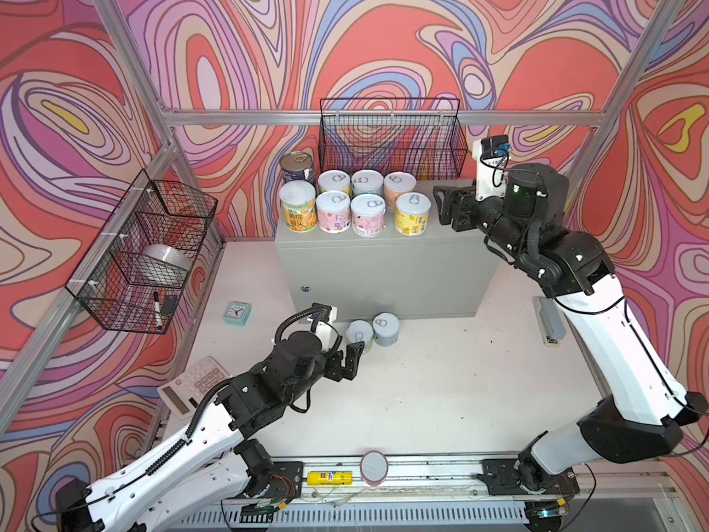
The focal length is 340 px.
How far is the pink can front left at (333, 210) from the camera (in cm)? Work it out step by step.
Real size ≈ 9.7 cm
Edge pixels: (333, 189), (333, 232)
Size in the image = 232 − 189 = 43 px
Depth = focal length × real size ÷ size in the image = 340 × 9.7 ÷ 43 = 76.7 cm
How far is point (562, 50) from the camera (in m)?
0.82
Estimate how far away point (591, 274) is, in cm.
41.3
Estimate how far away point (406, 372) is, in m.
0.91
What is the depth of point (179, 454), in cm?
44.7
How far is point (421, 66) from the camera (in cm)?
85.8
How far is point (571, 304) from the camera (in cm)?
42.5
